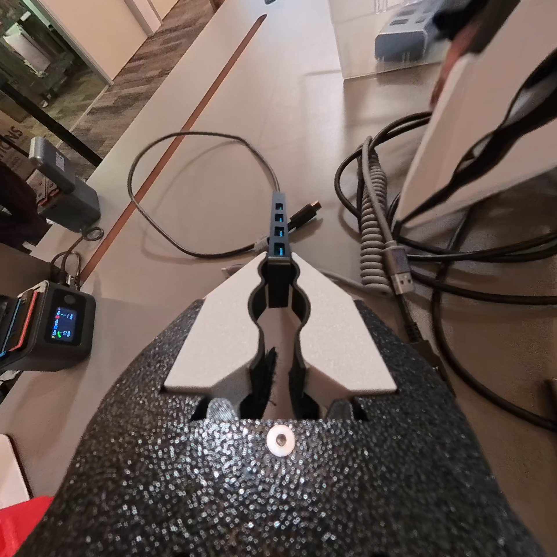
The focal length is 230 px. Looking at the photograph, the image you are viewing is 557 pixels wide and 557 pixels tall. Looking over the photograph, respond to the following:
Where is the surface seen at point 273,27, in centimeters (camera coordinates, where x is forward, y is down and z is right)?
(38.5, -41.4, -0.9)

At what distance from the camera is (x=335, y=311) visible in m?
0.090

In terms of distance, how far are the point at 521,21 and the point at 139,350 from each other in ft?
0.955

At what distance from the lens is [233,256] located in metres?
0.224

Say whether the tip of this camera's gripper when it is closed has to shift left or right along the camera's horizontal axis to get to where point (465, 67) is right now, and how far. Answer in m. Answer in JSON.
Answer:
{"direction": "right", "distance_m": 0.066}

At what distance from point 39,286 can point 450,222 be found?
1.189 ft

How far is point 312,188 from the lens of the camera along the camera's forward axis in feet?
0.730

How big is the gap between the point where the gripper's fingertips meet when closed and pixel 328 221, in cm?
7.4

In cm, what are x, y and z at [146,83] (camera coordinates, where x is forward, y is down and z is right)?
(254.9, -212.8, -143.8)

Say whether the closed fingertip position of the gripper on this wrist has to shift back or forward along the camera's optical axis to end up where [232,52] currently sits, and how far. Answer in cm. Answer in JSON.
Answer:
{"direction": "forward", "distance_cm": 24.8}

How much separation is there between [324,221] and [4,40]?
4.841 metres

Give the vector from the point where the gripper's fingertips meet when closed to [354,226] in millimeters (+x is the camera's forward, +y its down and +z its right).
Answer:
(39, -27, 62)

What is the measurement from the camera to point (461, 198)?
10.5 centimetres

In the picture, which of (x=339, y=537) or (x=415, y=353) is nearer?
(x=339, y=537)

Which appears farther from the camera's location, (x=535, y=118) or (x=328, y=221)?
(x=328, y=221)

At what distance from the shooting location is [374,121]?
0.228 meters

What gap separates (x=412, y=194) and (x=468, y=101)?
1.45 inches

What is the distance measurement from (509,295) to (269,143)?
25.9 centimetres

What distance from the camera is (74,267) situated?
30.9cm

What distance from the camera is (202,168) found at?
298mm

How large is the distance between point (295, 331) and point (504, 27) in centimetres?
16.6

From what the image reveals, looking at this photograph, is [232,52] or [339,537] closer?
[339,537]

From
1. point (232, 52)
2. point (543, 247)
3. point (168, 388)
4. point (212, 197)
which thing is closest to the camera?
point (168, 388)

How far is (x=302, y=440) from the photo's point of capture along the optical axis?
50 mm

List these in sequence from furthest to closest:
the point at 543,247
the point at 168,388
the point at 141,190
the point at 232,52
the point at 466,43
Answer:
the point at 232,52 → the point at 141,190 → the point at 543,247 → the point at 466,43 → the point at 168,388

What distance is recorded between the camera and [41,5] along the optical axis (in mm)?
2314

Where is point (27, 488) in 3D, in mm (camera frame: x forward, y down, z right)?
(200, 180, -215)
